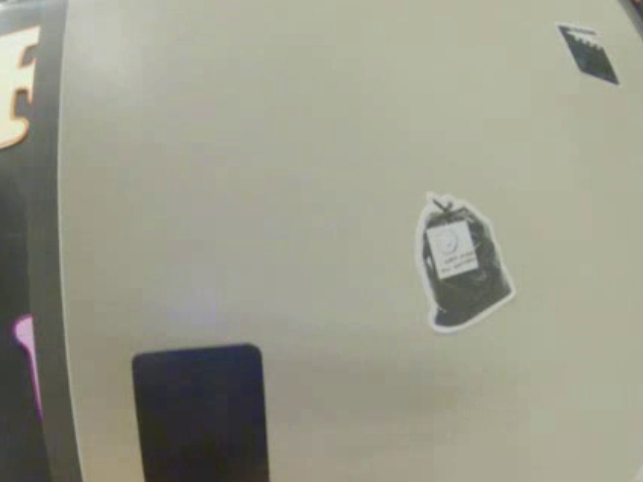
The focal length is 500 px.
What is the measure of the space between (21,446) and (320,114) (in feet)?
1.93

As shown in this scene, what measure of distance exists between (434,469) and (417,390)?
1.30 inches

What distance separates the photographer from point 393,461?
0.15 metres

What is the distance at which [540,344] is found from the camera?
0.17 m

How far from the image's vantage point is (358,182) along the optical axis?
0.16 meters

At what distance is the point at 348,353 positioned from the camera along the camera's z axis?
15.0cm

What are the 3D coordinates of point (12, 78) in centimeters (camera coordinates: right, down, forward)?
(-41.0, -28.6, 56.9)

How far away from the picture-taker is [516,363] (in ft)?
0.54

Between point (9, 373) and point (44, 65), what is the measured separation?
520 mm

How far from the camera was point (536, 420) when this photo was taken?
0.16 metres

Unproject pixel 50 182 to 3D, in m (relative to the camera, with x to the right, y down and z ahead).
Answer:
(-0.083, -0.024, 0.140)

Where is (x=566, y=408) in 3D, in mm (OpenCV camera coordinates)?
(99, 69, 168)

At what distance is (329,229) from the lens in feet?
0.52

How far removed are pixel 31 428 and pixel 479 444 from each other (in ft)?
1.83

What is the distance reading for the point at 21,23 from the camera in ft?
2.07

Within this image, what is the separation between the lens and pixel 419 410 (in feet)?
0.50

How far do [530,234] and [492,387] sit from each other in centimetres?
6.6

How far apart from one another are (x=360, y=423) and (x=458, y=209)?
0.09 metres
